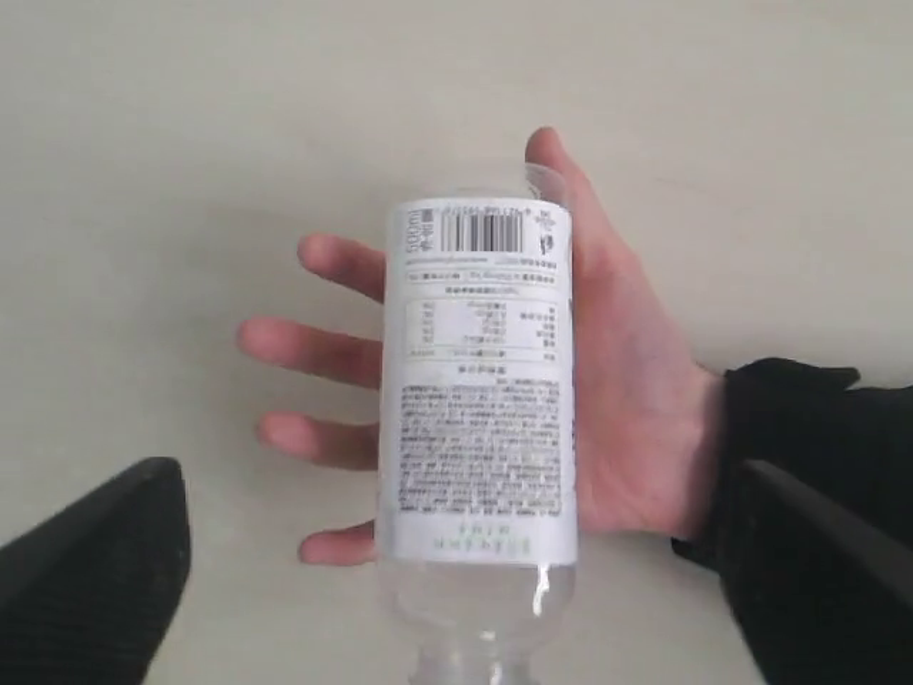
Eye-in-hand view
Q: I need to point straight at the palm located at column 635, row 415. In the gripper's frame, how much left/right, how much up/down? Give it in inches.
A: 2.3 inches right and 1.4 inches down
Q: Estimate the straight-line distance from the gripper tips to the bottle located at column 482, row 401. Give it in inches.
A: 1.7 inches
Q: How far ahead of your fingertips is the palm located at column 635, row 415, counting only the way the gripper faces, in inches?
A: 3.7 inches
